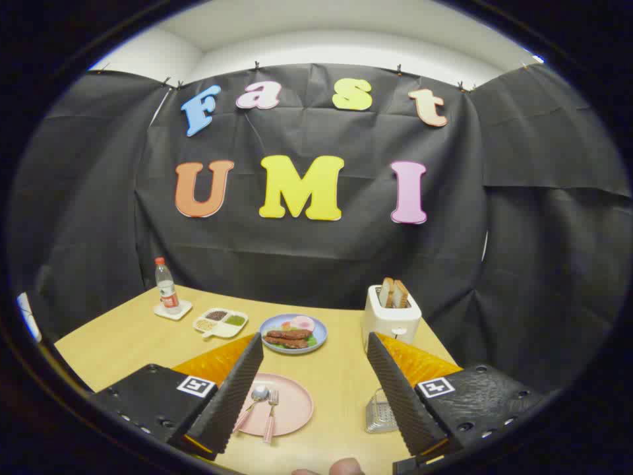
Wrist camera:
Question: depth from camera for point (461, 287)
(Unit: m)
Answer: 0.778 m

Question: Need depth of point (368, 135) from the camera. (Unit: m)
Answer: 0.828 m

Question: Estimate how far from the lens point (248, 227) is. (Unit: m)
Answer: 0.868 m

